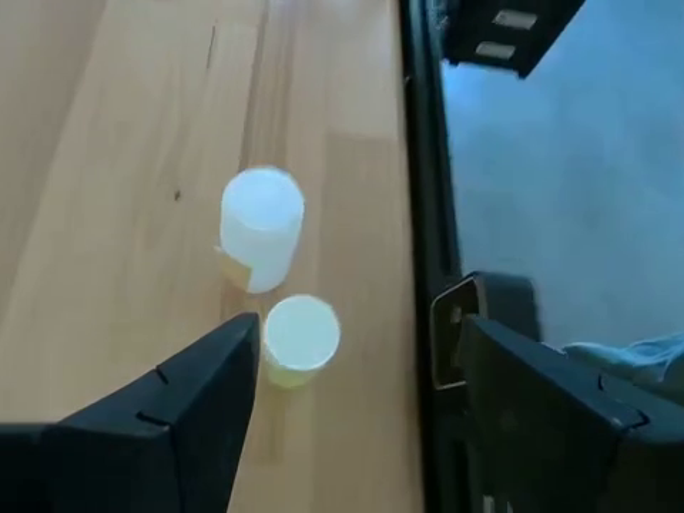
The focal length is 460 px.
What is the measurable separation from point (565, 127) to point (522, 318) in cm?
151.6

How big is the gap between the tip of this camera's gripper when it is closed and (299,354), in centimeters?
5.0

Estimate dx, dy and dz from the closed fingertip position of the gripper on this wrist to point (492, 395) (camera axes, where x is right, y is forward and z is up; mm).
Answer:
(25, -19, -7)

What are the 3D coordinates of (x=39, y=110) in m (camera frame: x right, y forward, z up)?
(-0.164, 0.240, 0.079)

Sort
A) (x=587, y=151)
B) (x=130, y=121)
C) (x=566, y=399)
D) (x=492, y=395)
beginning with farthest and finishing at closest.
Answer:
(x=587, y=151) → (x=130, y=121) → (x=492, y=395) → (x=566, y=399)

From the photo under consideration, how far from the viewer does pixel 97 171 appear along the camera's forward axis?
0.764 feet

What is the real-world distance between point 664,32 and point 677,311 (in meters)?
1.21

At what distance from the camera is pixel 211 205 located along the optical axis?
0.785 ft

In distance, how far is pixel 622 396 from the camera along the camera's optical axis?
6.7cm

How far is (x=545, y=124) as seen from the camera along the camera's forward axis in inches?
58.13

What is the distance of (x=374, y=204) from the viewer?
263 mm

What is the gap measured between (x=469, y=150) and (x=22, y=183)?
128.4 cm

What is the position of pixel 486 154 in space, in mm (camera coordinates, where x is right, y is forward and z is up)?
(418, 1368, 297)

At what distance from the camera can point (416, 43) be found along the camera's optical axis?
321mm

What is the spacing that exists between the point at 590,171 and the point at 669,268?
0.35 m

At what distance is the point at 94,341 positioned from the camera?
0.20 metres

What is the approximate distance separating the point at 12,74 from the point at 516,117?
145.4 centimetres

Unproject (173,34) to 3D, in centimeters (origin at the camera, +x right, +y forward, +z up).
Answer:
(-10.5, 28.1, 13.8)

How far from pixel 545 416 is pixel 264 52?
28.0 centimetres

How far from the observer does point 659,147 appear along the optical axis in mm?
1555

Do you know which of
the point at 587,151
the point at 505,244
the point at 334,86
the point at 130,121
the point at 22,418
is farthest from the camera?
the point at 587,151

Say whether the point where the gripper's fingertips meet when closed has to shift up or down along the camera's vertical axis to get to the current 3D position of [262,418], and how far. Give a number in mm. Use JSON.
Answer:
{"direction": "down", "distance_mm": 52}

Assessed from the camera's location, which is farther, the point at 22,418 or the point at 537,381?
the point at 22,418

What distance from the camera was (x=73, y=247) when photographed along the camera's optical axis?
214 millimetres

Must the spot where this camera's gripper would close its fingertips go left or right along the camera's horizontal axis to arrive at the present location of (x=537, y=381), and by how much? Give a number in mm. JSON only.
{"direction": "right", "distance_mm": 27}

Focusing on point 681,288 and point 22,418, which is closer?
point 22,418

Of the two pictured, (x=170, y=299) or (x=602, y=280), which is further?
(x=602, y=280)
